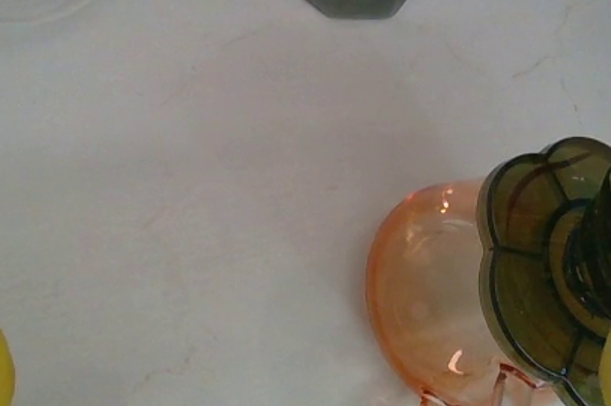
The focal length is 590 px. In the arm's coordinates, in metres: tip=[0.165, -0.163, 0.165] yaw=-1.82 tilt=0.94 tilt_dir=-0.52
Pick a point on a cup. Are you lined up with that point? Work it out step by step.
Cup: at (438, 290)
Spot straight below the gripper: (171, 388)
Offset right in the image: about 0.102 m
Offset up in the image: about 0.036 m
Image right, in the arm's axes = (cos(yaw), sin(yaw)) = (cos(-1.82), sin(-1.82)) = (-0.247, -0.969)
Image up, in the arm's axes = (-sin(yaw), cos(yaw)) = (0.969, -0.247)
Move = offset right * image right + offset up * image up = 0.102 * (-0.247, -0.969) + 0.036 * (0.969, -0.247) = (0.010, -0.108) m
Target = tip + move = (0.165, -0.163) + (0.010, -0.108) = (0.175, -0.271) m
Length of the move = sqrt(0.010^2 + (-0.108)^2) = 0.108 m
Lined up (within 0.02 m)? 0.108 >= 0.02, so no
